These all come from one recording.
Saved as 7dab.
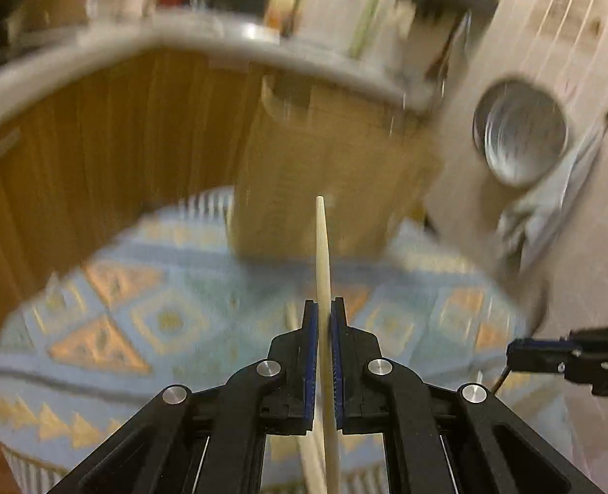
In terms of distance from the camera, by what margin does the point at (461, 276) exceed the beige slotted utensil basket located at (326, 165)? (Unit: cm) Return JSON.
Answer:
{"answer_cm": 16.2}
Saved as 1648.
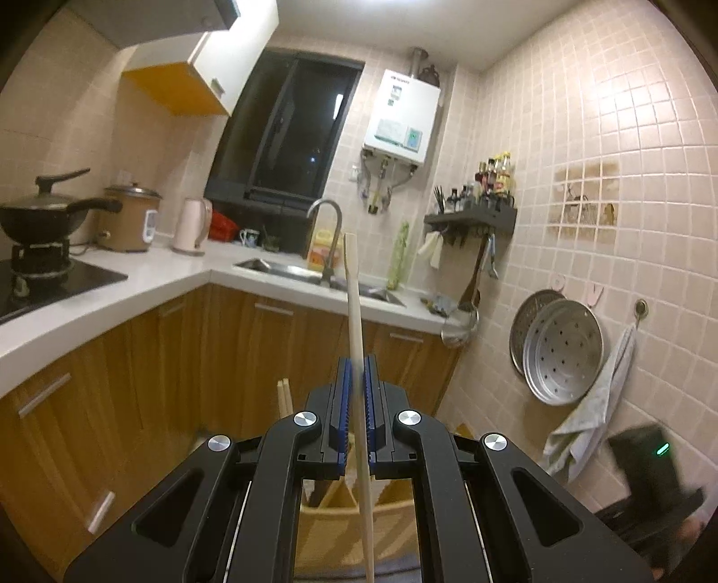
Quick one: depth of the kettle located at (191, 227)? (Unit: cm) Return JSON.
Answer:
{"answer_cm": 96.0}
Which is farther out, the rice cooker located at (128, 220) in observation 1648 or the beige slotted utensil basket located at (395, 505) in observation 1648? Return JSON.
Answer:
{"answer": "rice cooker"}
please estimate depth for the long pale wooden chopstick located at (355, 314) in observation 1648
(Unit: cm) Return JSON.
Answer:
{"answer_cm": 14.2}
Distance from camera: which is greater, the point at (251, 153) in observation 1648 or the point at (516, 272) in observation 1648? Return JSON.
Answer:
{"answer": "point at (251, 153) in observation 1648"}
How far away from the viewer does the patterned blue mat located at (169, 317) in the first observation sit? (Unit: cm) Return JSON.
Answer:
{"answer_cm": 21.4}
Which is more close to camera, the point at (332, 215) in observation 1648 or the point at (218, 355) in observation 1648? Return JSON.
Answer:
{"answer": "point at (218, 355) in observation 1648"}
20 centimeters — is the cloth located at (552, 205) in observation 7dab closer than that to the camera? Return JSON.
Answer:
{"answer": false}
